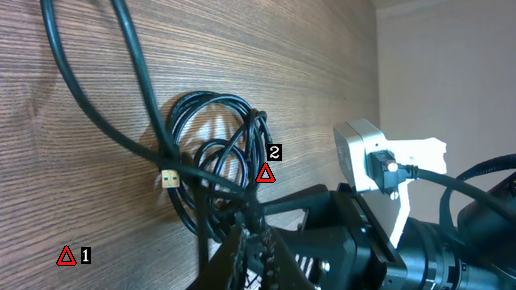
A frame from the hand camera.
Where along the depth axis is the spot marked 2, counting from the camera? 0.324 m
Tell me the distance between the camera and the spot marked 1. 0.154 m
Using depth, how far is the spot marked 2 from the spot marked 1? 0.210 m
